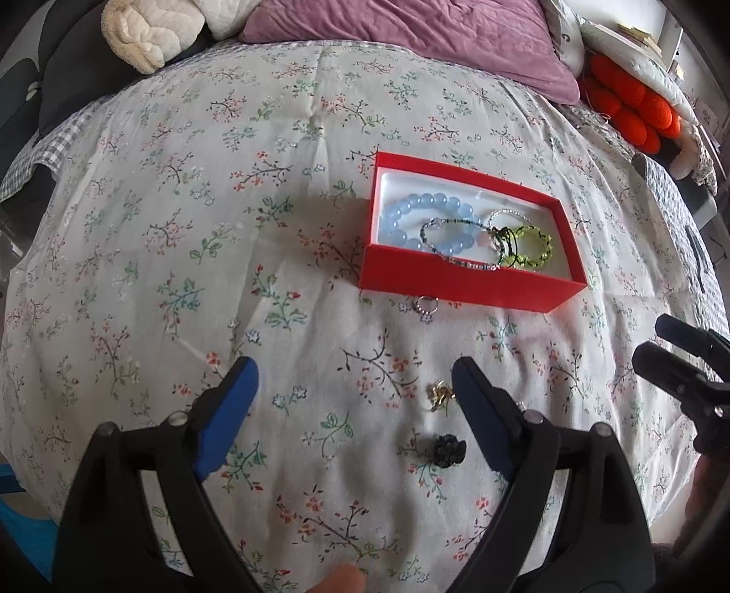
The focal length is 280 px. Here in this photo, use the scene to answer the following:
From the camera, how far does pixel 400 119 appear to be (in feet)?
0.97

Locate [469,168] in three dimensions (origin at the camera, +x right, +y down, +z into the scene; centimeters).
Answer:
(12.9, -13.2, 27.2)

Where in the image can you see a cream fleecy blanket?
[146, 32]

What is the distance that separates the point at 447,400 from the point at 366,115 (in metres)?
0.31

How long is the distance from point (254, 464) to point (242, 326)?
9.4 cm

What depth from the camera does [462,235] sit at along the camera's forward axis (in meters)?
0.19

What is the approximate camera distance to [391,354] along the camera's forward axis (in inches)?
7.41

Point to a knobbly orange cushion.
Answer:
[634, 109]

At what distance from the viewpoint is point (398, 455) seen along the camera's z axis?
0.516ft

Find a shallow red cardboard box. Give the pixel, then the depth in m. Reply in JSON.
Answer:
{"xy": [461, 284], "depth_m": 0.187}

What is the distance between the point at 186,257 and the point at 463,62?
24.76 inches

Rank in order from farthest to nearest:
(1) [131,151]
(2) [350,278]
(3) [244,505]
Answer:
(1) [131,151] > (2) [350,278] > (3) [244,505]

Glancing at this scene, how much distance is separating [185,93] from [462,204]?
1.371 feet

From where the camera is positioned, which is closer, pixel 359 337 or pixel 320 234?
pixel 359 337

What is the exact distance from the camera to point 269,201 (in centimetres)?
23.5

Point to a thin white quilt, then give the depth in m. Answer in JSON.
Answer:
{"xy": [182, 255], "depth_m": 0.202}

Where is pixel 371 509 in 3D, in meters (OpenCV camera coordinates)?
(0.012, 0.141, 0.136)

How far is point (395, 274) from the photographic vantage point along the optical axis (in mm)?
186

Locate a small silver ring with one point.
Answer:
(425,304)

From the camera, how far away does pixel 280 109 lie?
0.29 meters

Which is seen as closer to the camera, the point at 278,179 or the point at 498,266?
the point at 498,266

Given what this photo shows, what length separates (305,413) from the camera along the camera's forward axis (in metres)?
0.16

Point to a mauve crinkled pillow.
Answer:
[410, 41]
